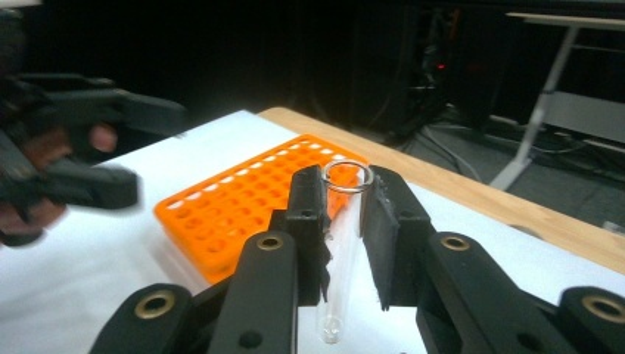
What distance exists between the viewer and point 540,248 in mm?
351

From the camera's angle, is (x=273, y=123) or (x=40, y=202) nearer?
(x=40, y=202)

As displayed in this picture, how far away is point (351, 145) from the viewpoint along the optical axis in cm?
58.2

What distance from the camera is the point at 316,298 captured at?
0.273ft

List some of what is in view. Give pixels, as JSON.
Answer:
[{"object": "clear glass tube", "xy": [339, 250]}]

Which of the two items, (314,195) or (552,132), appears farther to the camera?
(552,132)

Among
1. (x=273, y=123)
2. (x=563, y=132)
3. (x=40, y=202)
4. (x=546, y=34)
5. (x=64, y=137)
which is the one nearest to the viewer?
(x=40, y=202)

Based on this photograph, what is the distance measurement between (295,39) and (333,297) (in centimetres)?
172.9

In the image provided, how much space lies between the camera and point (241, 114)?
669mm

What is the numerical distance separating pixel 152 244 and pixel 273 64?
1.391 meters

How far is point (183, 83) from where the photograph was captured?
1.190m

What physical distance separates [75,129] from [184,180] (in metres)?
0.270

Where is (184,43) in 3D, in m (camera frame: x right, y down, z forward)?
(-0.455, -0.477, 1.144)

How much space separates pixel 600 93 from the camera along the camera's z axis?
147.1 centimetres

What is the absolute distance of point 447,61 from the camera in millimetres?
1960

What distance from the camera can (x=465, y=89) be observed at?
6.042ft

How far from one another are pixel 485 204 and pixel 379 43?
3.941 feet

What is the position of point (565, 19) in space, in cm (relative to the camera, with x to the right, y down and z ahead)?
(72.0, -44.5, 90.4)
